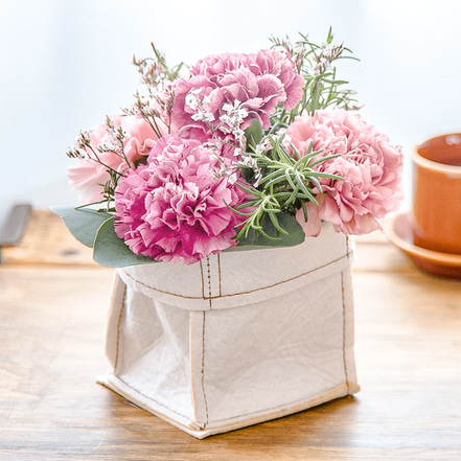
Which has more distance from the camera: point (418, 42) or the beige fabric pot cover? Return JSON. -> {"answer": "point (418, 42)"}
Of point (420, 393) and the pink carnation at (234, 93), which is a longer way from the camera? Return JSON. -> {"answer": "point (420, 393)"}
What's the depth to point (3, 202) (mm)? Return JSON. -> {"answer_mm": 1097}
Given 400 millimeters, is the flower arrangement nearer the camera than that? Return JSON. -> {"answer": false}
Say the depth of point (336, 361). In mm, please. Return JSON. -> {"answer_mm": 759}
